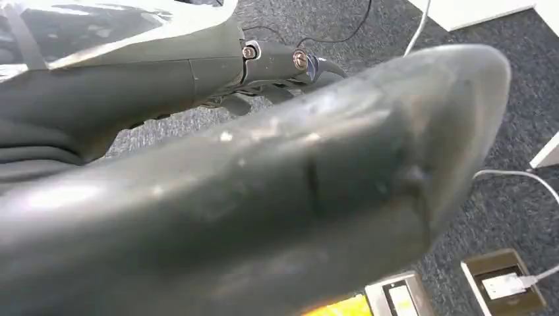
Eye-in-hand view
Where along the depth axis is pixel (308, 21), counting from the camera?
A: 93.9cm B: 44.4cm
A
Of pixel (496, 152) and pixel (403, 284), which lies nearer to the camera?
A: pixel (403, 284) B: pixel (496, 152)
A
Check whether the distance from the camera to pixel (528, 23) is below 40cm.
A: No B: Yes
A
How far is pixel (533, 141) from where the picture was taken?
A: 65.4cm B: 121.7cm C: 35.1cm D: 18.9cm
A
Let me check the distance from pixel (496, 152) to pixel (308, 21).
A: 37.0cm B: 67.3cm
B
Give me the depth of pixel (391, 299).
A: 78.4cm B: 54.5cm
B
